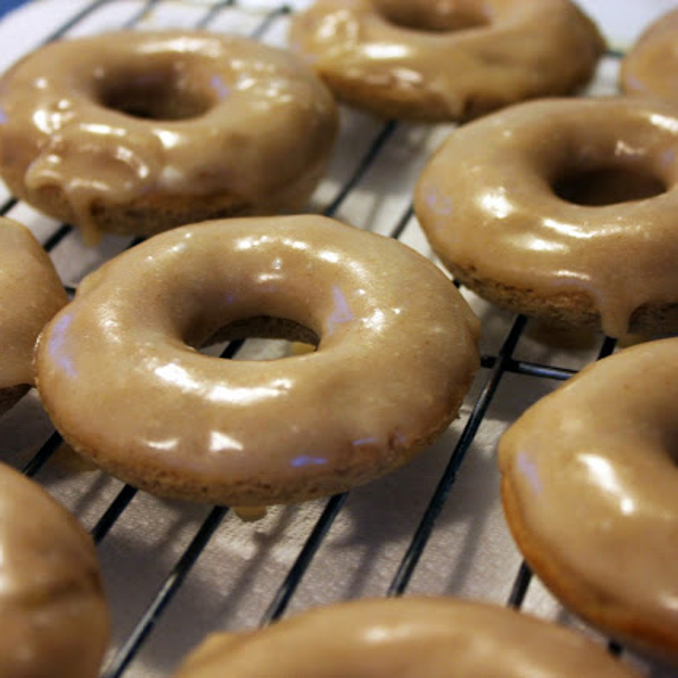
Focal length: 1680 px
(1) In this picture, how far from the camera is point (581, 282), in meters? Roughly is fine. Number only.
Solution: 0.34
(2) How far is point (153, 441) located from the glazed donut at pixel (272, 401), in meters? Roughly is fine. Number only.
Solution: 0.02
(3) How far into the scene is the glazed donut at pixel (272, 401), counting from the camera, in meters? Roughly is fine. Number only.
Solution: 0.31
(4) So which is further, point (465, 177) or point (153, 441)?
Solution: point (465, 177)
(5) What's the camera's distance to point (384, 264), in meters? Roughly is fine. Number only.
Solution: 0.34
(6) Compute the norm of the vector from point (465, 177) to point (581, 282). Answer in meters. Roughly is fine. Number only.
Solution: 0.04
